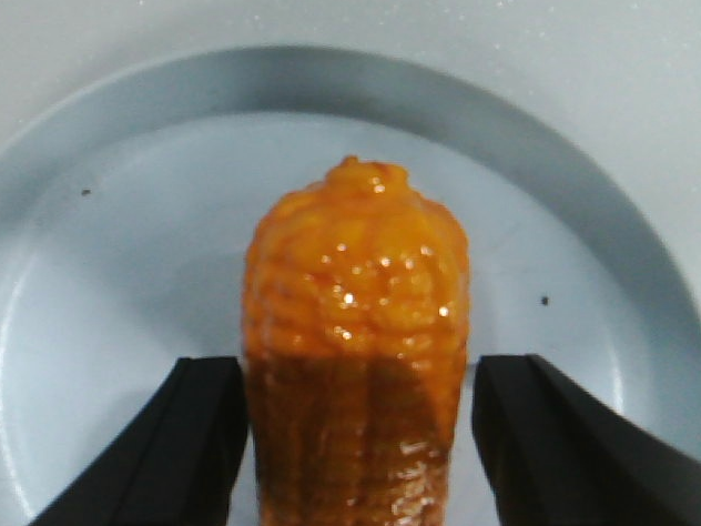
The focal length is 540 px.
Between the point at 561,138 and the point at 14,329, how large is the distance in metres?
0.134

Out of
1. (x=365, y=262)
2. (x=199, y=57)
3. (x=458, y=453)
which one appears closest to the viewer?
(x=365, y=262)

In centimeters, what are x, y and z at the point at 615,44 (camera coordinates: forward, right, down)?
(12.0, 5.8, -4.8)

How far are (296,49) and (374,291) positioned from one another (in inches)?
2.29

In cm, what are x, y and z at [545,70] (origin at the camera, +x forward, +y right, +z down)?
(12.1, 4.3, -4.3)

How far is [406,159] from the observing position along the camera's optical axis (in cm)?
12.5

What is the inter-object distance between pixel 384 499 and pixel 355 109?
81 millimetres

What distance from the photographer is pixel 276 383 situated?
0.099m

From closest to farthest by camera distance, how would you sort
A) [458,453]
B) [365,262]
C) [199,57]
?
[365,262], [199,57], [458,453]

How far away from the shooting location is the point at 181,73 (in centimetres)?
11.7

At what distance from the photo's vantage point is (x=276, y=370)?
0.098 meters

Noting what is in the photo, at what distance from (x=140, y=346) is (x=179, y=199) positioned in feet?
0.125

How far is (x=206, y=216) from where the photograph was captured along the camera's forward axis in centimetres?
12.6

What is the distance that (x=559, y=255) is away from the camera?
0.131m

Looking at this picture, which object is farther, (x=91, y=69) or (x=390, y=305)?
(x=91, y=69)

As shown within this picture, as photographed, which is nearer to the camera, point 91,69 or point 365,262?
point 365,262

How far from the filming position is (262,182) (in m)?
0.124

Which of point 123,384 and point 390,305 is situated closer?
point 390,305

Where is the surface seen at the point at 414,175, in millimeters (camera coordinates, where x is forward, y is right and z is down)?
(126, 15, -20)

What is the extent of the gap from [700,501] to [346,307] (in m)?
0.054

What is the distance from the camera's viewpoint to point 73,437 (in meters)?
0.141

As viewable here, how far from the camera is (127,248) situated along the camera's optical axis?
128 mm
